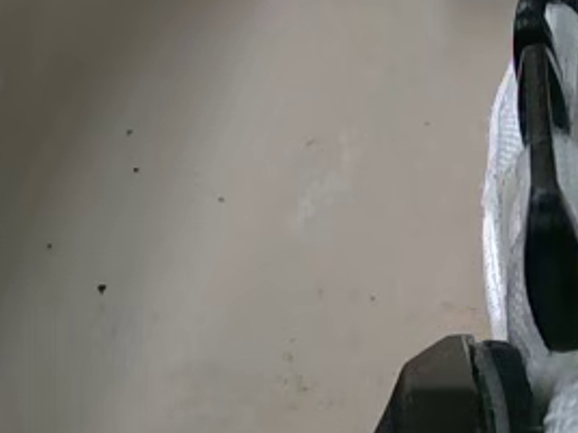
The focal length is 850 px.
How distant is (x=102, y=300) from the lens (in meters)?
0.166

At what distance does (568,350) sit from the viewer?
0.067 metres

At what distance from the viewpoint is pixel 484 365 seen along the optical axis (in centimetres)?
6.7

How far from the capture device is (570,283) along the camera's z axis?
0.067 m
